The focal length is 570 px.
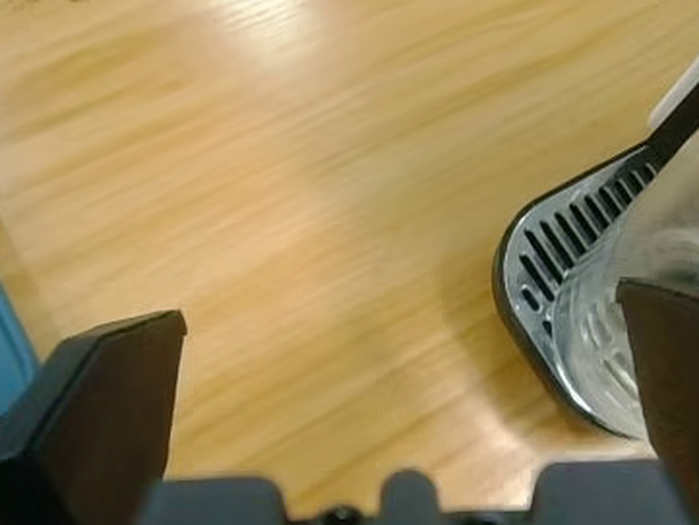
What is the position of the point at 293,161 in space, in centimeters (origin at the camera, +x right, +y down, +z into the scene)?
(-1.9, -3.4, 21.1)

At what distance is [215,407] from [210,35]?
137mm

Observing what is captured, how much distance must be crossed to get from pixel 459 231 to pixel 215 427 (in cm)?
10.5

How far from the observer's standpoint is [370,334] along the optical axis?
0.615 feet

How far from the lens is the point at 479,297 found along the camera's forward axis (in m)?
0.20

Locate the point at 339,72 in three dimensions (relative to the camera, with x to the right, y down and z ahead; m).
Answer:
(-0.003, -0.069, 0.227)

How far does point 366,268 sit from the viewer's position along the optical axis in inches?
7.75

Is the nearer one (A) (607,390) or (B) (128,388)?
(B) (128,388)

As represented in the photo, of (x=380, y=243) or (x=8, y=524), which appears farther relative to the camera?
(x=380, y=243)

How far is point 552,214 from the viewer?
18.1 cm

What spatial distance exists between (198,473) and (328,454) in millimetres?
40

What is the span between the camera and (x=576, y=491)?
50mm

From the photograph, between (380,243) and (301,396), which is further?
(380,243)

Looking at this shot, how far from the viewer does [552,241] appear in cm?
17.6

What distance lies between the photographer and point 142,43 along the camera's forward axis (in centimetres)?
22.5

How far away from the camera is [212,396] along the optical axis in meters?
0.18

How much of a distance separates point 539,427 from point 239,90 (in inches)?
6.20

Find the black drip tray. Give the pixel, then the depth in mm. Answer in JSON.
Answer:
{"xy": [550, 270], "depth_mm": 172}
